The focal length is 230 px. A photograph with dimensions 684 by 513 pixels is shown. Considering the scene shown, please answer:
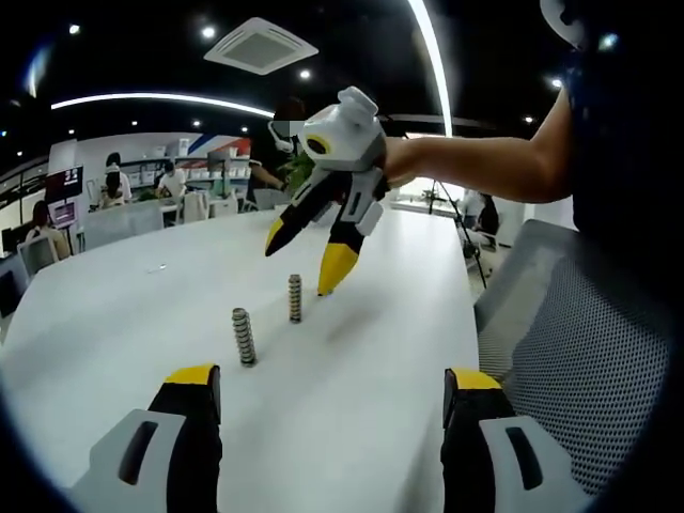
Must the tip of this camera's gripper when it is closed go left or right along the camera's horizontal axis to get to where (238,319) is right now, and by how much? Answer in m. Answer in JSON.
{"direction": "left", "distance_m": 0.085}

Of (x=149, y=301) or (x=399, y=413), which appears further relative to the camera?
(x=149, y=301)

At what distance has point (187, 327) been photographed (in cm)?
22.1

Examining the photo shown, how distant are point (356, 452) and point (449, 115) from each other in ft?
14.841

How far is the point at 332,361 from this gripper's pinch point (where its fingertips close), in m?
0.090

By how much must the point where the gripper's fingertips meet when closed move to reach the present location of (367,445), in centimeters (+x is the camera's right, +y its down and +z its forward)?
(1.6, 6.4, 0.1)

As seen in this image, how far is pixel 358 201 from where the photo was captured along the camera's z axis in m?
0.211

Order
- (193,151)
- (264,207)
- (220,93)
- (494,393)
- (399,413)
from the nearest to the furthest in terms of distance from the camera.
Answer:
(494,393) < (399,413) < (264,207) < (220,93) < (193,151)

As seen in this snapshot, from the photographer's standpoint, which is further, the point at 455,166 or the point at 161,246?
the point at 161,246

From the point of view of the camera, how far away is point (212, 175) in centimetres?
356.3

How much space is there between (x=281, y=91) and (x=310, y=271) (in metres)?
4.474

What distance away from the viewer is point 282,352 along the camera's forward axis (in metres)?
0.207

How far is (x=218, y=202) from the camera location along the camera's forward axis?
266.2cm

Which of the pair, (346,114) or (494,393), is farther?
(346,114)

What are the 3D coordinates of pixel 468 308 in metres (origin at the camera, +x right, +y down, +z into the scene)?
(0.202, 0.068, 0.303)

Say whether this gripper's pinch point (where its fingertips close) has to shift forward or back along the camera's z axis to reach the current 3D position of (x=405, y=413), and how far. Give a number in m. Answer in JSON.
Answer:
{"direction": "forward", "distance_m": 0.026}

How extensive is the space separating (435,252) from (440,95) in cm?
344.2

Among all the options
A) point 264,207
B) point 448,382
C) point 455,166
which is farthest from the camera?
point 264,207

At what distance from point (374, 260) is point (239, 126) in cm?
545.6

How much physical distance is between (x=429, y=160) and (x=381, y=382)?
0.242 meters

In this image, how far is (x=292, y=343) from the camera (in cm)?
22.1

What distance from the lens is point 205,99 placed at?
2613 mm

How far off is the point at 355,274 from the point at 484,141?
311 mm

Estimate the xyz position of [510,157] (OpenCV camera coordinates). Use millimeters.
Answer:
(221, -137, 202)

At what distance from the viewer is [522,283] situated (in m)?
0.235

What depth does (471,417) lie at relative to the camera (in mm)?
59

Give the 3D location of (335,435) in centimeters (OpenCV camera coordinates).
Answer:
(-0.2, 11.8, 12.4)
